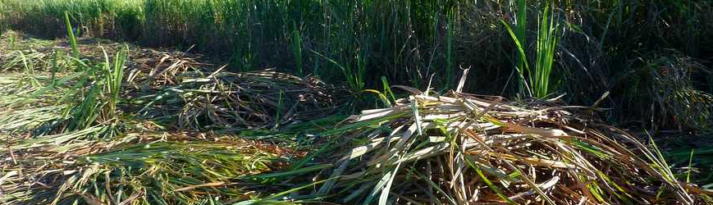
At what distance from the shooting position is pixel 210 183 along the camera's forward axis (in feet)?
7.74

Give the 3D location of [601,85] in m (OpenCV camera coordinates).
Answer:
(1.29, -0.09, 3.21)

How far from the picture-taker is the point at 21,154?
3.12 meters

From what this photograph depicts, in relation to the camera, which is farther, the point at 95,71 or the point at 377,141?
the point at 95,71

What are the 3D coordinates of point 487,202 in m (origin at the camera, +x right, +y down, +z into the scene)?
(0.44, 0.34, 2.03)

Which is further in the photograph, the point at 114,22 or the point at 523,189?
the point at 114,22

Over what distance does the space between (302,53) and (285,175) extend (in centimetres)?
264

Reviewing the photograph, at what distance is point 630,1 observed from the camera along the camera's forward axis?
3317 millimetres

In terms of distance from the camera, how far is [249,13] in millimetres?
5633

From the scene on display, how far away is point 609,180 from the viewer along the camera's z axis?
2.18m

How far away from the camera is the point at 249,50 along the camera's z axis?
564 cm

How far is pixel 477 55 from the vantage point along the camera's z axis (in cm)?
353

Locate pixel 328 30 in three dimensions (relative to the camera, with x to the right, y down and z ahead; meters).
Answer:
(-0.21, -0.53, 4.47)

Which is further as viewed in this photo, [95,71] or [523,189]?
[95,71]

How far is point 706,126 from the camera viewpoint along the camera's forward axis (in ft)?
9.06

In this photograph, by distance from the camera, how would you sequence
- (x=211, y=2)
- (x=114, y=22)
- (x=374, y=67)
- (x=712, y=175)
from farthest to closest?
(x=114, y=22) → (x=211, y=2) → (x=374, y=67) → (x=712, y=175)

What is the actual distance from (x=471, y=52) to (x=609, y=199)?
4.95ft

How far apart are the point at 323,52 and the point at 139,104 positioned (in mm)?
1412

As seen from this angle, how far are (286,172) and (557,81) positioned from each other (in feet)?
5.36

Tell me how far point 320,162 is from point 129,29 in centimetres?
878

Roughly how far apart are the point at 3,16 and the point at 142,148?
16.0 m

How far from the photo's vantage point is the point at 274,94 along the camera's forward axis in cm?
403

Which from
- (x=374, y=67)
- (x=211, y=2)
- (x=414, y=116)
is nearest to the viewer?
(x=414, y=116)
